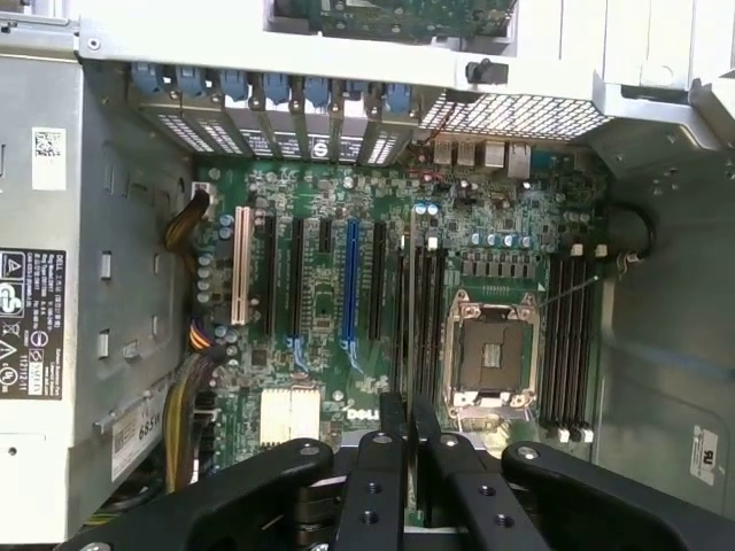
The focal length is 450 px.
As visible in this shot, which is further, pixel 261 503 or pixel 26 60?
pixel 26 60

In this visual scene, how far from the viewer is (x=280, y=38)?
19.2 centimetres

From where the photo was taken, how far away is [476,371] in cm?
36.3

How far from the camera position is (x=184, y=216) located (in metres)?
0.27

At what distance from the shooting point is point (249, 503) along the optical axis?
8.7cm

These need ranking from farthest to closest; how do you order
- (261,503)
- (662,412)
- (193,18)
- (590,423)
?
(590,423)
(193,18)
(662,412)
(261,503)

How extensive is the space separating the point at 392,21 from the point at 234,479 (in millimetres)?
330

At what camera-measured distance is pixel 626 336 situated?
1.141 feet

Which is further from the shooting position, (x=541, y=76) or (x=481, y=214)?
(x=481, y=214)

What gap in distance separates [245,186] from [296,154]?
0.161 feet

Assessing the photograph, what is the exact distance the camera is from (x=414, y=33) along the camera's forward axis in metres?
0.34

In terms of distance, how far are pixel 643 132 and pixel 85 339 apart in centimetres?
30.6

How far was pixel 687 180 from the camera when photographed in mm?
282

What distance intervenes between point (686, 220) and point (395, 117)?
20.5 centimetres

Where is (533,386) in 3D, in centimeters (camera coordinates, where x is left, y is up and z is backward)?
(-13.6, -8.6, -36.8)

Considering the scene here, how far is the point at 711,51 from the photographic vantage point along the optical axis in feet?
1.29

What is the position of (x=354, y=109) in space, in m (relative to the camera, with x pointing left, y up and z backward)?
(0.006, 0.090, -0.238)

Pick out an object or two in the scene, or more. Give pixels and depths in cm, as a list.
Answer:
- socket (492, 356): 36.4 cm
